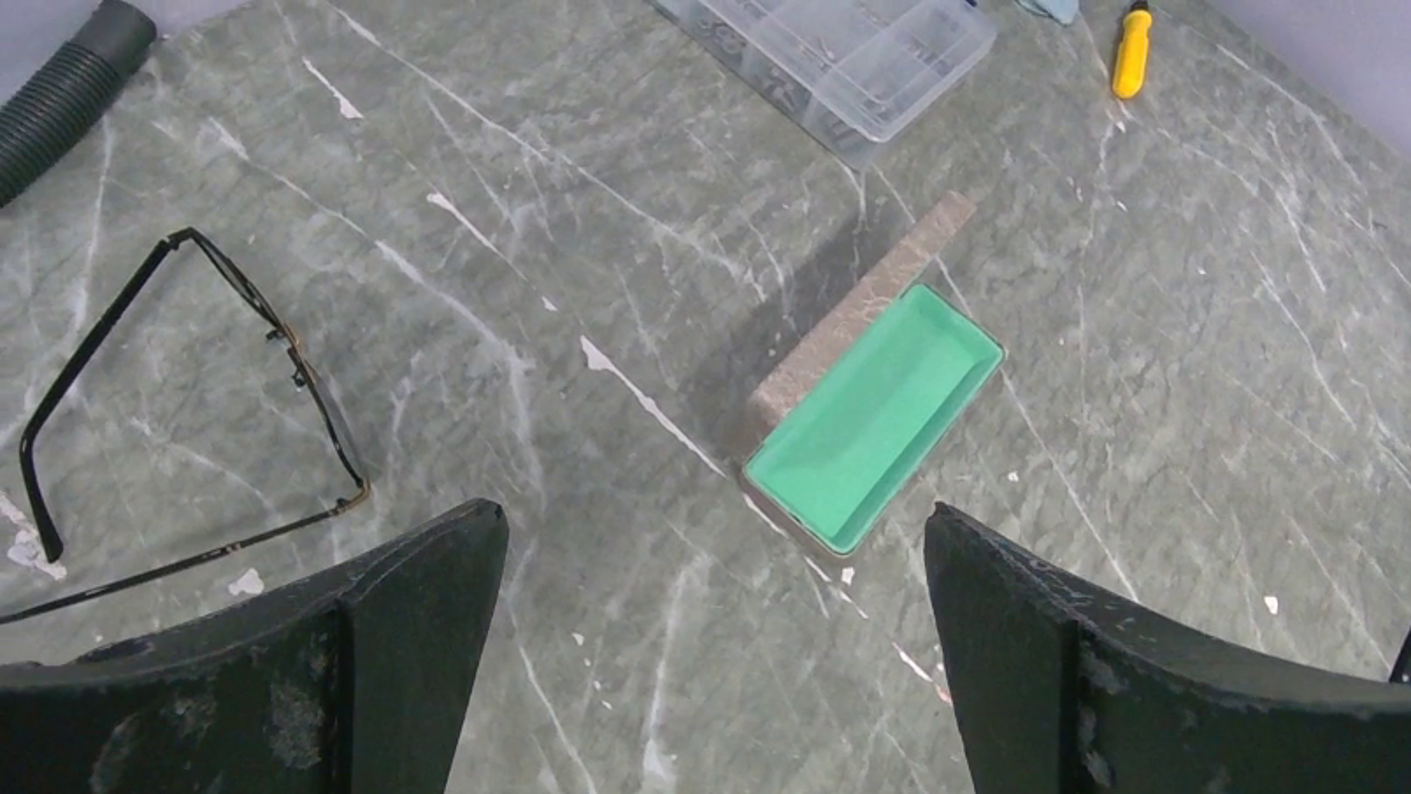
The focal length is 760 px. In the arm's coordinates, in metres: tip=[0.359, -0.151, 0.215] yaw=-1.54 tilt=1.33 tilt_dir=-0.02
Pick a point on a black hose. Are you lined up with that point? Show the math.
Black hose: at (53, 109)
Spot straight below the gripper: (640, 659)
Error right in the image: about -0.290 m
Error up in the image: about 0.232 m
Image right, in the arm's axes = (cos(yaw), sin(yaw)) = (cos(-1.54), sin(-1.54)) = (0.031, -1.000)
Image up, in the arm's axes = (-sin(yaw), cos(yaw)) = (1.000, 0.031)
Move = error right * image right + error up * image up = -0.290 * (0.031, -1.000) + 0.232 * (1.000, 0.031) = (0.223, 0.297) m
New position = tip + move = (0.359, -0.151) + (0.223, 0.297) = (0.582, 0.146) m
Distance to move = sqrt(0.223^2 + 0.297^2) = 0.371 m
Lined up (within 0.02 m)? 0.371 >= 0.02, so no
